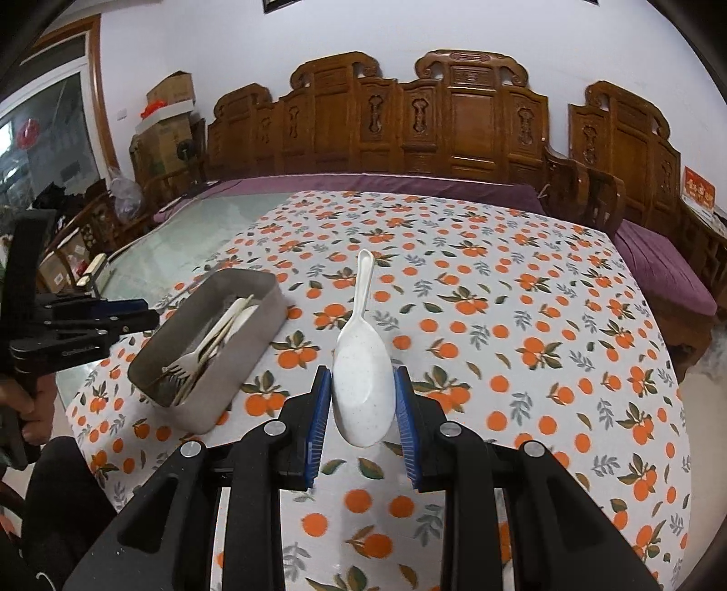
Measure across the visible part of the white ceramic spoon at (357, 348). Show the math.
Physical size: about 2.3 cm
Edges: (335, 349), (385, 348)
Size in the image = sqrt((385 - 335)^2 + (349 - 348)^2) = 50 px
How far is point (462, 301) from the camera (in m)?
0.347
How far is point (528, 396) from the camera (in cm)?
23.4
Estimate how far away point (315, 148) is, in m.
1.323
